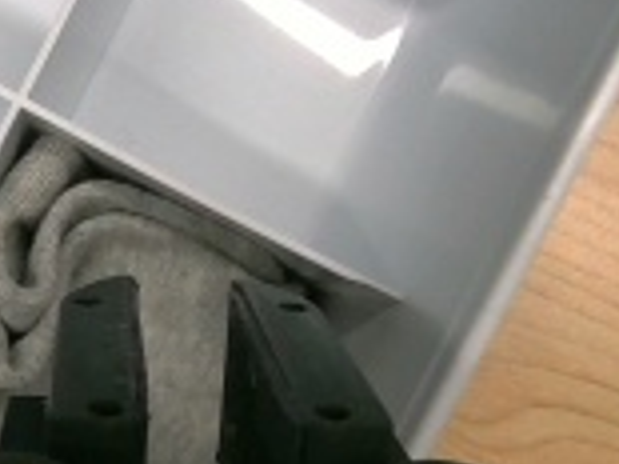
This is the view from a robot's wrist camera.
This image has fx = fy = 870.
The spot at (273, 146): more than 41 centimetres from the lens or not? (yes/no) No.
Okay, the spot at (161, 330) versus the spot at (329, 178): which one's closer to the camera? The spot at (161, 330).
Check: the spot at (289, 202) nearer than 8 centimetres to camera? (yes/no) No.
depth check: the spot at (513, 274) vs the spot at (481, 414), which is farther The spot at (481, 414).
Is distance camera to the spot at (397, 122) smaller than 8 centimetres? (yes/no) No.
From the spot at (513, 274), how far is the spot at (329, 178) in centimetres? Say it as you would aloud. Eight centimetres.
Can you measure the spot at (161, 330) to the spot at (397, 122) in centimetres? Say it as you would aloud. Seven centimetres.
